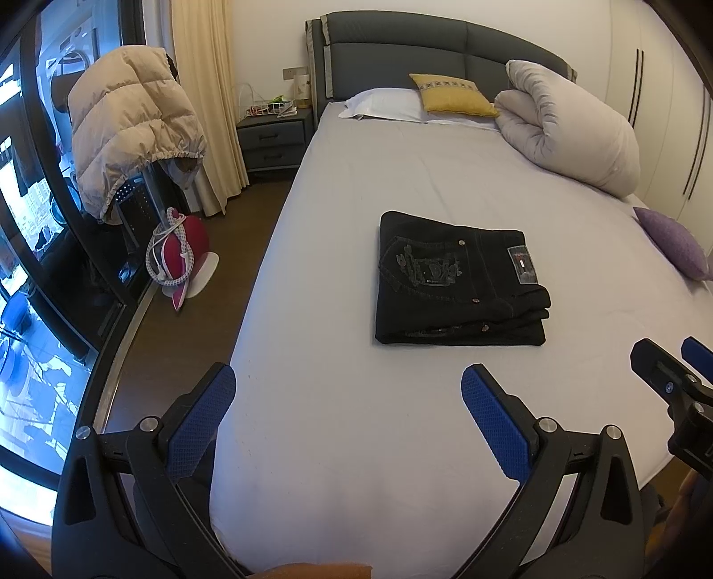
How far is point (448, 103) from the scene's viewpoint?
127.0 cm

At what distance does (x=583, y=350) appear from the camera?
0.340 meters
